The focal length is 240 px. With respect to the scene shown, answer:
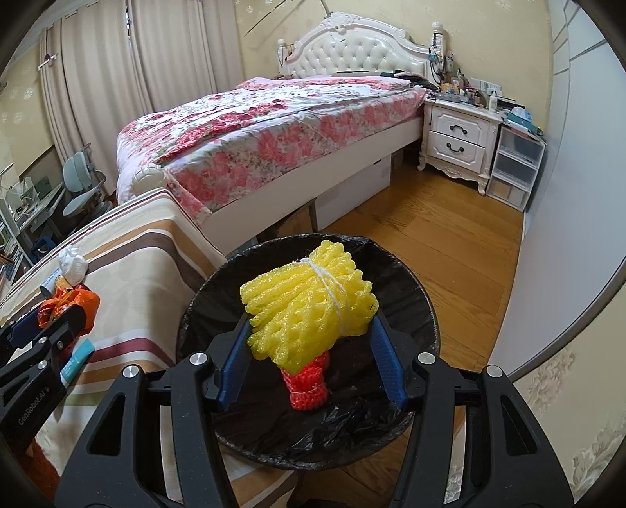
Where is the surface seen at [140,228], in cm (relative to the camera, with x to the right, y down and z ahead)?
(-23.4, -3.2, 26.5)

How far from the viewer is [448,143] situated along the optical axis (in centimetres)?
129.9

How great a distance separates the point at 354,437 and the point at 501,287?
3.408 ft

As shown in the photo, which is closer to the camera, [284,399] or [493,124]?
[284,399]

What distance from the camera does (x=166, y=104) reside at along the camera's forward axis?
1991 mm

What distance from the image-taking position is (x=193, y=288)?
1.001 ft

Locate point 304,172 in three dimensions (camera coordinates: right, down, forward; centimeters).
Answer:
(-3.5, -30.0, 87.5)

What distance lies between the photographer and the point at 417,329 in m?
0.215

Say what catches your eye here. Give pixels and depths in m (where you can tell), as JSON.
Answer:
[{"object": "red foam net", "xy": [307, 385]}, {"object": "orange wrapper", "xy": [89, 303]}, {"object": "bin", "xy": [415, 297], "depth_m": 0.236}]

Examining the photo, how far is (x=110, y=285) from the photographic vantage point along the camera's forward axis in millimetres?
192

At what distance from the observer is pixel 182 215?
32.4 cm

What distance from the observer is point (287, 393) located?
0.906 ft

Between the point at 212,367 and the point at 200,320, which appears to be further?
the point at 200,320

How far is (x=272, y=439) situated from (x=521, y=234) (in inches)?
61.03

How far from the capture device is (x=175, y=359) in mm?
197

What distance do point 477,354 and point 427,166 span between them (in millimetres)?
1419

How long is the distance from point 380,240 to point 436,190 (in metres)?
0.648

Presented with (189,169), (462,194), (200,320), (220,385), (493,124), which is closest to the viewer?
(220,385)
